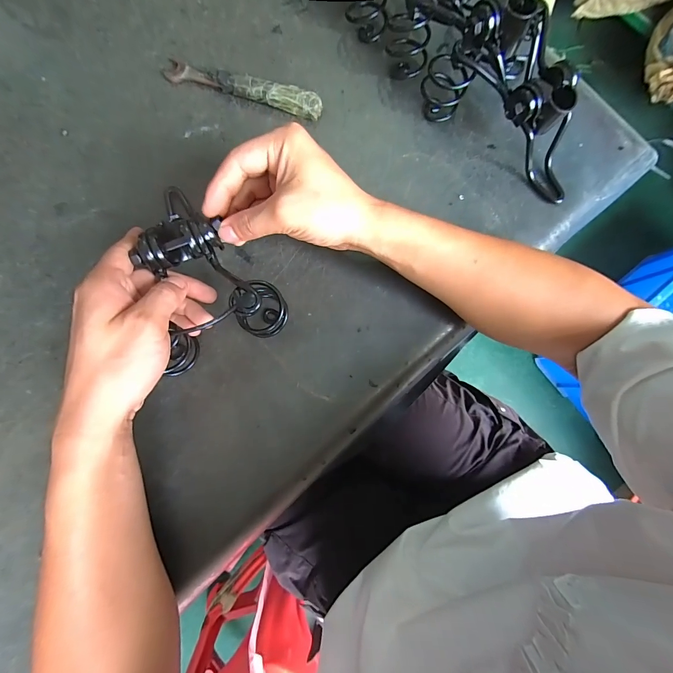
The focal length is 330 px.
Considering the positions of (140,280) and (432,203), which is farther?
(432,203)

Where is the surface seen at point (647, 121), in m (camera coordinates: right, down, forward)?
(1.094, -0.755, 1.171)

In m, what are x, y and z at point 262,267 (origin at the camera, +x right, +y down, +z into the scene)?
(-0.074, -0.069, 0.333)

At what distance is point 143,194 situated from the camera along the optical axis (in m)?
0.340

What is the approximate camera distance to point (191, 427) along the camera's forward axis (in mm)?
309

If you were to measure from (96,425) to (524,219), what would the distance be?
0.413m

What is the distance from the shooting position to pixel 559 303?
27.5cm

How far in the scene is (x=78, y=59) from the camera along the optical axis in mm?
354

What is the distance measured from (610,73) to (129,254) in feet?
5.639

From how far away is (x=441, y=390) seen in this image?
1.537 feet

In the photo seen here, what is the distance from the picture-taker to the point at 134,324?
22.3 centimetres

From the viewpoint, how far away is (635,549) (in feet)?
0.748

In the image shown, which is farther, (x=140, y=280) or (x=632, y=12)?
(x=632, y=12)

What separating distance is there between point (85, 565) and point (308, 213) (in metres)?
0.280

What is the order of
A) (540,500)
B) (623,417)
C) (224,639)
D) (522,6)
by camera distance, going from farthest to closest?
(224,639) > (540,500) > (522,6) > (623,417)

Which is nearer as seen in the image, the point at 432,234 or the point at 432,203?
the point at 432,234

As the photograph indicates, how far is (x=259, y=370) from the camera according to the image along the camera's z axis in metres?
0.319

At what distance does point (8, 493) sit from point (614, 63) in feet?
6.235

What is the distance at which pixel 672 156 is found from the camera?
115.2 centimetres

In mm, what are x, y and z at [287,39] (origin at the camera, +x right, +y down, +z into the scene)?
(-53, -326, 365)

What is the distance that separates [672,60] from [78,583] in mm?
1654

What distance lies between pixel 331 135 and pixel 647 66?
1.296 m

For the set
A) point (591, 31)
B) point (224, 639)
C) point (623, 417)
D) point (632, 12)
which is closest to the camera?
point (623, 417)
